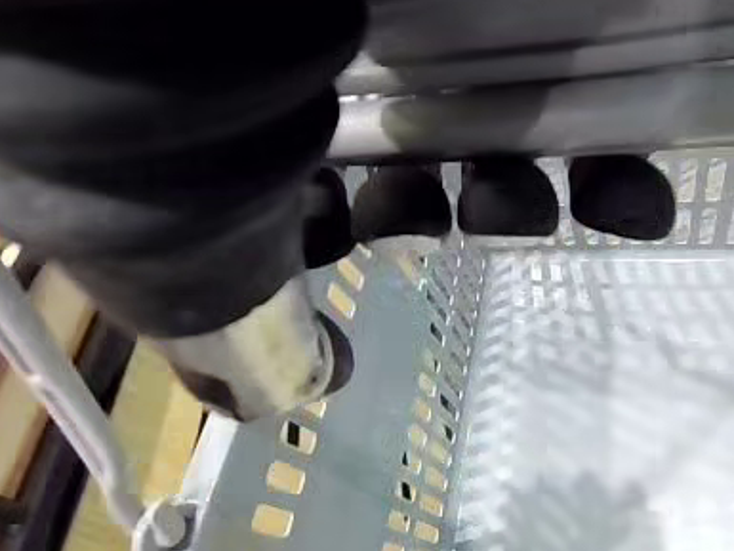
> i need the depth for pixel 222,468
163 millimeters.
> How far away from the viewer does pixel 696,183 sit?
307 millimeters.
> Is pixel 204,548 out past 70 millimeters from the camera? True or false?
True.
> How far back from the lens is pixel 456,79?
83 millimeters.
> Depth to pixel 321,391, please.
108 millimeters.
